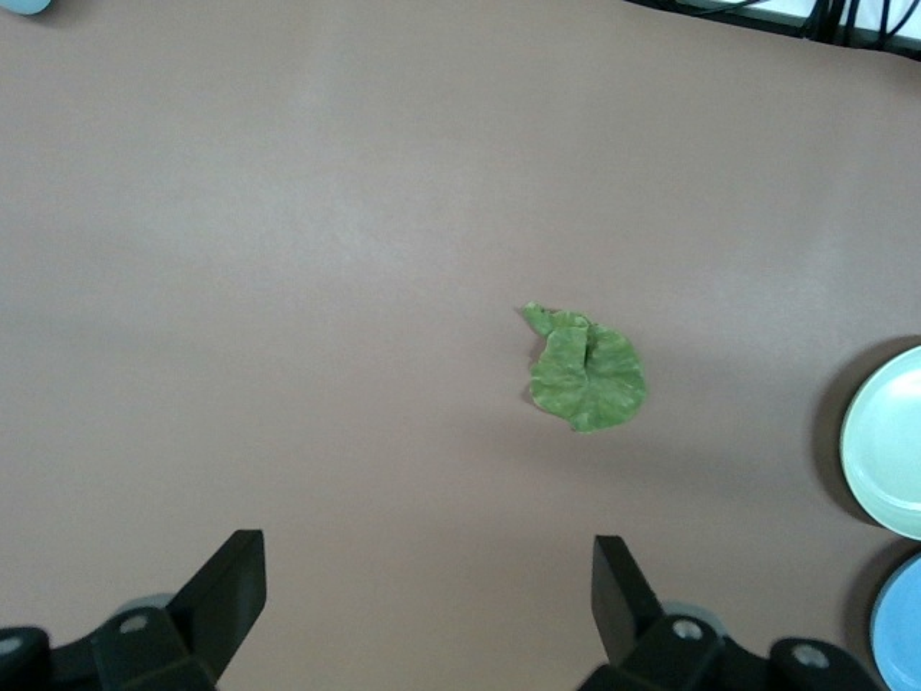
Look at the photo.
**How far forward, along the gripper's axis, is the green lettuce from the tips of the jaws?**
385 mm

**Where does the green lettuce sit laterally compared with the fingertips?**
128 mm right

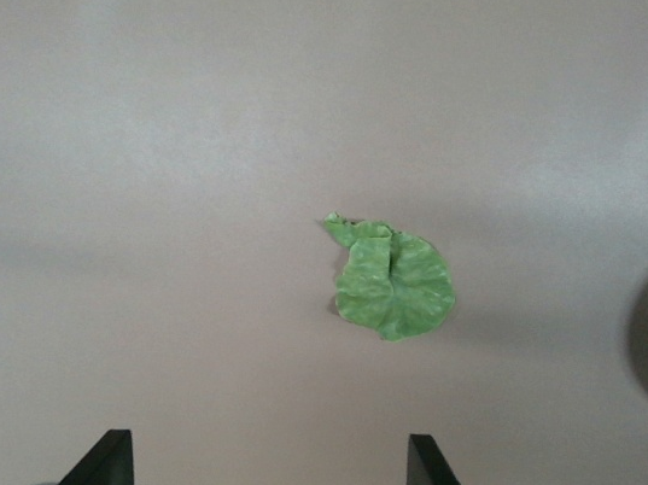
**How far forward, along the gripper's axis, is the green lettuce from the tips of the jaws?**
291 mm

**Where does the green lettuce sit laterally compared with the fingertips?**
101 mm right

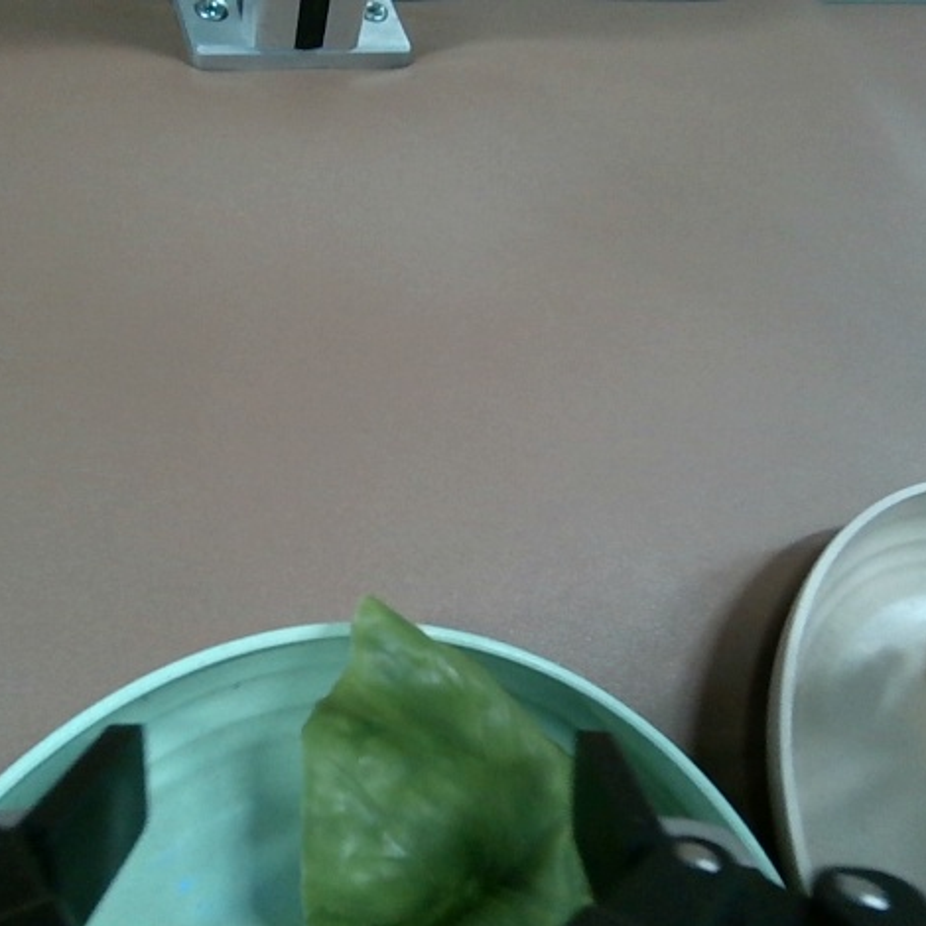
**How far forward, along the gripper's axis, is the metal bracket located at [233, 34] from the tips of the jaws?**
115 mm

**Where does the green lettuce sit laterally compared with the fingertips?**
16 mm right

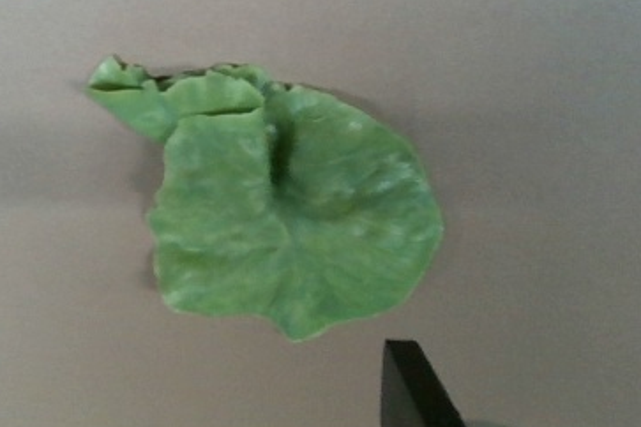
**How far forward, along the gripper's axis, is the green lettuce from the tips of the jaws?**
103 mm

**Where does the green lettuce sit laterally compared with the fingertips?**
36 mm right

